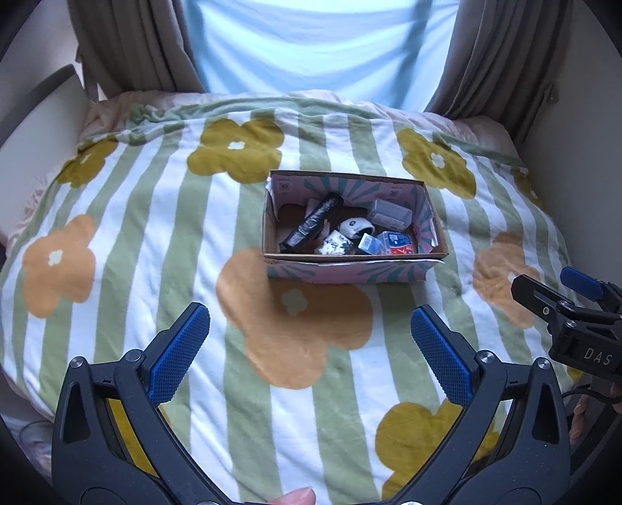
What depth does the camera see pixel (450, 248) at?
48.9 cm

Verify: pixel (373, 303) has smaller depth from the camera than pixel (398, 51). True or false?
true

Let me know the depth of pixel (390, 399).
31.3 cm

